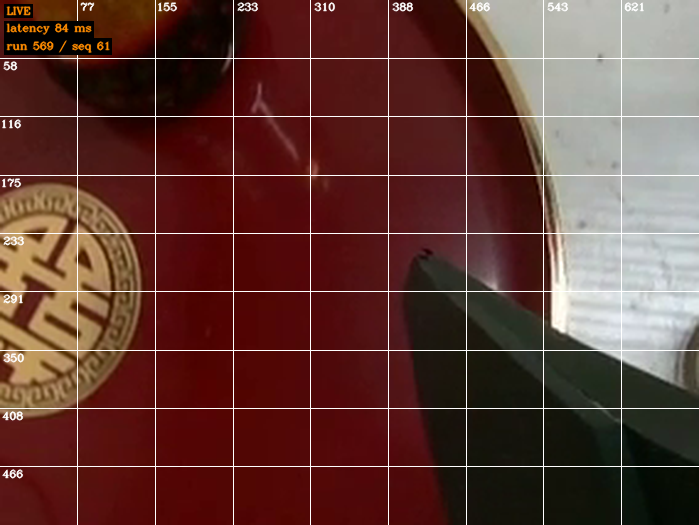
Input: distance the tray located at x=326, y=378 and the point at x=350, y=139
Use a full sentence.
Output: The 3D distance between the tray located at x=326, y=378 and the point at x=350, y=139 comes to 2.7 inches.
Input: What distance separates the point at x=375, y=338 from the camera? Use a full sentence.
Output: The estimated depth of the point at x=375, y=338 from the camera is 10.5 inches.
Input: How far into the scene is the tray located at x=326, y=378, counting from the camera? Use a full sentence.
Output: The tray located at x=326, y=378 is at a depth of 10.5 inches.
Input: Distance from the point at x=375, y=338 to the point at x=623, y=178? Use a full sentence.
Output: Measured in 3D, the distance from the point at x=623, y=178 to the point at x=375, y=338 is 3.1 inches.
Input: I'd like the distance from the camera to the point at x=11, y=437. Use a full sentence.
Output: The depth at the point at x=11, y=437 is 11.0 inches.
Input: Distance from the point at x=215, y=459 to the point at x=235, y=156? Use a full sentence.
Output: The direct distance between the point at x=235, y=156 and the point at x=215, y=459 works out to 3.4 inches.
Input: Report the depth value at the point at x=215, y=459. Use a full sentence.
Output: The camera's distance to the point at x=215, y=459 comes out to 10.5 inches.
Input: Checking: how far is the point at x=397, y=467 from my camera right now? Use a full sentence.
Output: Judging by eye, the point at x=397, y=467 is 10.2 inches from the camera.
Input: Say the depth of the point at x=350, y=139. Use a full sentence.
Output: The image puts the point at x=350, y=139 at a depth of 11.0 inches.
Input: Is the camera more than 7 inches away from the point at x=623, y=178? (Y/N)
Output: Y
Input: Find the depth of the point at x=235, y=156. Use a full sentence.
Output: From where the picture was taken, the point at x=235, y=156 is about 11.2 inches away.
